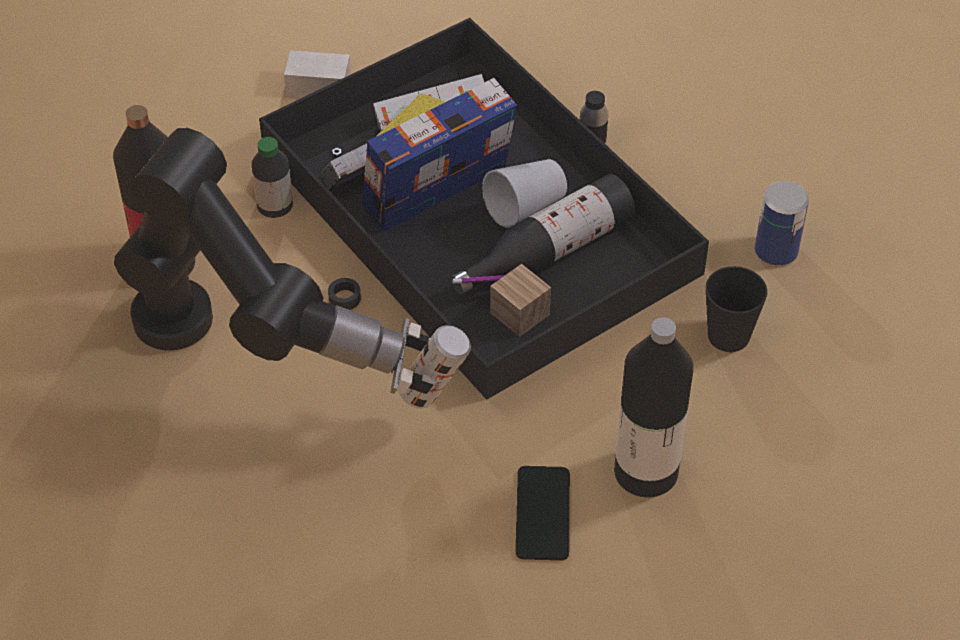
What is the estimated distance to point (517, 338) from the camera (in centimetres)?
268.9

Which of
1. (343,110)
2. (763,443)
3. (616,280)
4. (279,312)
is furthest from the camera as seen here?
(343,110)

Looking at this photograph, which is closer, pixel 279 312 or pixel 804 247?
pixel 279 312

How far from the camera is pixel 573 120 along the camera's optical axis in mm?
2878

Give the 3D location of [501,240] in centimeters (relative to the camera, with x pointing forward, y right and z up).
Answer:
(272.8, 3.2, 11.6)

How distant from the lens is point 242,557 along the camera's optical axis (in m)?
2.456

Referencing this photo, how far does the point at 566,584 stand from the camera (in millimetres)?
2431

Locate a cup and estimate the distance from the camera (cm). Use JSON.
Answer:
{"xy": [733, 306], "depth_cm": 269.2}

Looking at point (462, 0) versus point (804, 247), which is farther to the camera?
point (462, 0)

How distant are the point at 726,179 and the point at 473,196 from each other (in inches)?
15.56

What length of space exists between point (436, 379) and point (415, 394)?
0.160 ft

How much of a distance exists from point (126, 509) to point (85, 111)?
780mm

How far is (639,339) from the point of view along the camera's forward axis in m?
2.692

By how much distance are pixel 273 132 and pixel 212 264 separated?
47.8 cm

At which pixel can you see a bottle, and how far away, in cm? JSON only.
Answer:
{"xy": [653, 412], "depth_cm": 237.0}

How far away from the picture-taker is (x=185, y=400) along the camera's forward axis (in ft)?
8.598

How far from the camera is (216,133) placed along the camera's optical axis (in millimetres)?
2958

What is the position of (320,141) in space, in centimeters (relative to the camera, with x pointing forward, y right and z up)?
(294.3, -25.2, 28.2)

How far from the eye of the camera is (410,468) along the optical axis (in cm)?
254.7
